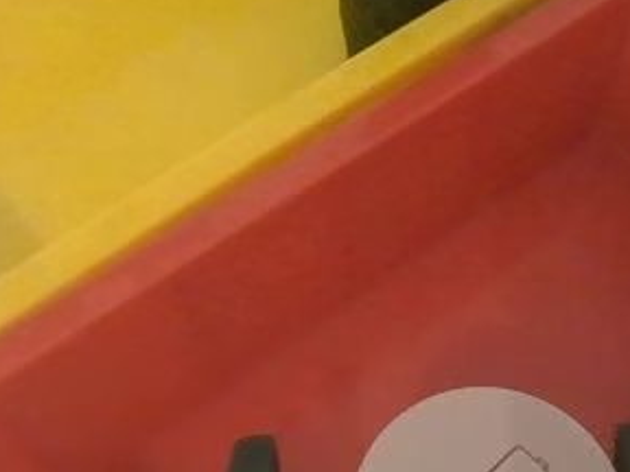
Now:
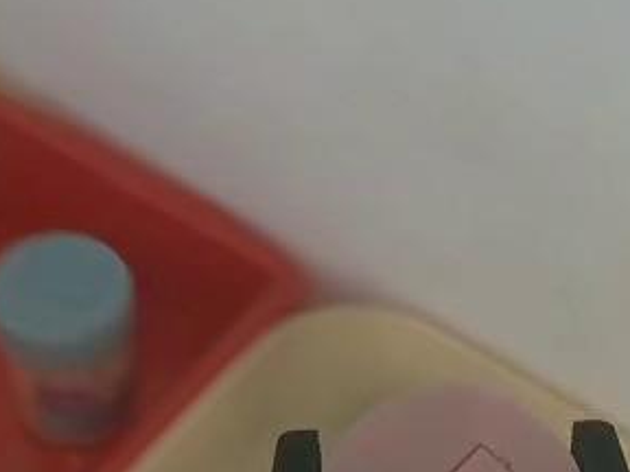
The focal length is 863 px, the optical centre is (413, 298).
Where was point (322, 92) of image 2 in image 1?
out of view
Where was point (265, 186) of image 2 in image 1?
out of view
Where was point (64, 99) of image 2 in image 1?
out of view
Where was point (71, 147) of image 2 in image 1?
out of view
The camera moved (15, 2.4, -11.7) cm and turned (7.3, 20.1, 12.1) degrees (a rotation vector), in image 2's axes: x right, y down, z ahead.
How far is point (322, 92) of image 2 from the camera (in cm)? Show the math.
Same point in image 1: out of view, so can't triangulate
Depth ~ 31.2 cm
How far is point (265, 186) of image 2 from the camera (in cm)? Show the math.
Same point in image 1: out of view, so can't triangulate
Depth ~ 35.4 cm
